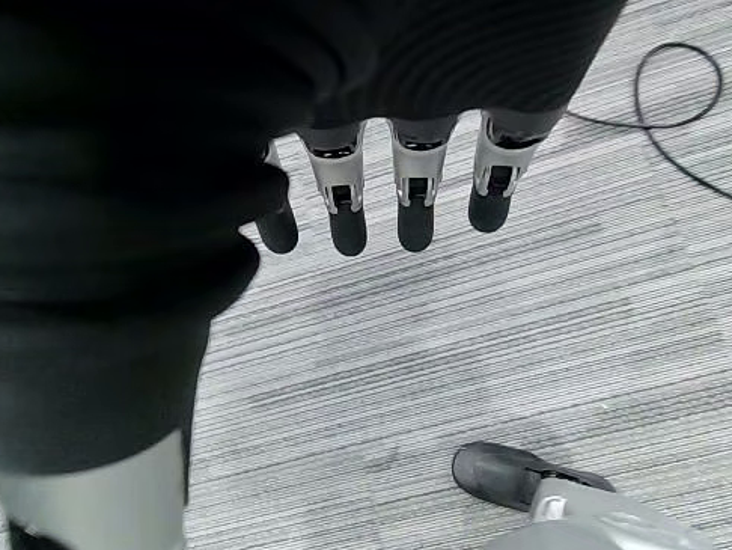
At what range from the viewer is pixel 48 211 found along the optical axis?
0.171ft

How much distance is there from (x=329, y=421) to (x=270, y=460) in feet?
0.328

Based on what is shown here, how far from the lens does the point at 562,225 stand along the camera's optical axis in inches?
24.34

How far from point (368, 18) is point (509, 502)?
1.918ft

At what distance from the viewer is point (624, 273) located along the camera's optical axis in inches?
23.45

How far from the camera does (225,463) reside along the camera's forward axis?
666 millimetres

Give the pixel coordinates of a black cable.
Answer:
(693, 122)

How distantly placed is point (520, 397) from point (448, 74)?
22.55 inches

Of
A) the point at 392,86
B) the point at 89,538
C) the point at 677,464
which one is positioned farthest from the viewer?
the point at 677,464

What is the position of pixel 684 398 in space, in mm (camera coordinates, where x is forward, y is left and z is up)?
(563, -385, -149)

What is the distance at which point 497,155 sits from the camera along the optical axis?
5.26 inches

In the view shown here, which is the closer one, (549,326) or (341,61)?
(341,61)

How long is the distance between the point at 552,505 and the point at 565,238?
0.371 m

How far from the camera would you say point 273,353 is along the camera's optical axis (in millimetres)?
670

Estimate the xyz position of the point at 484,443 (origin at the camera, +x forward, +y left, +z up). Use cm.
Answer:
(58.5, -14.8, -21.1)

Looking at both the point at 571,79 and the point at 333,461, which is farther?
the point at 333,461

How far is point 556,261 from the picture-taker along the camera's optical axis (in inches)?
24.11

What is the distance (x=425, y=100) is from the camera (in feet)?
0.308
